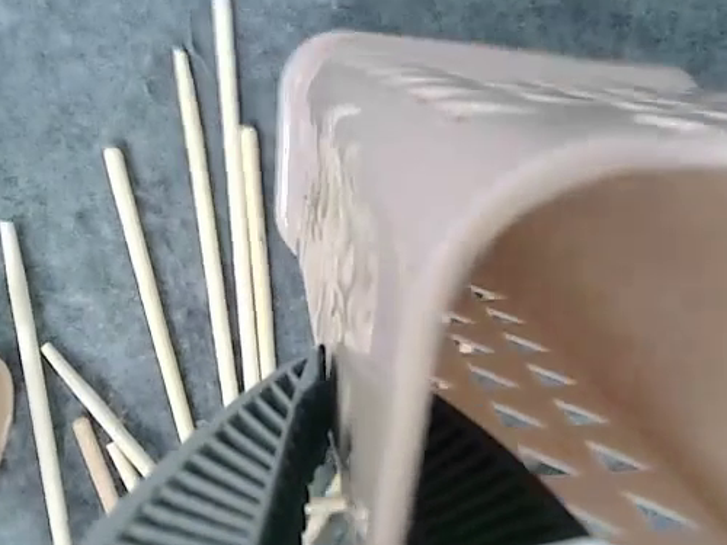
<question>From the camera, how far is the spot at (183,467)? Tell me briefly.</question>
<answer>It's about 0.10 m away.</answer>
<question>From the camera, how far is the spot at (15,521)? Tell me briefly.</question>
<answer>It's about 0.25 m away.</answer>
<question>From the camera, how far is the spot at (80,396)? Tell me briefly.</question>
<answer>It's about 0.23 m away.</answer>
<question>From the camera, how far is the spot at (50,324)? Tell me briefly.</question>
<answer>It's about 0.23 m away.</answer>
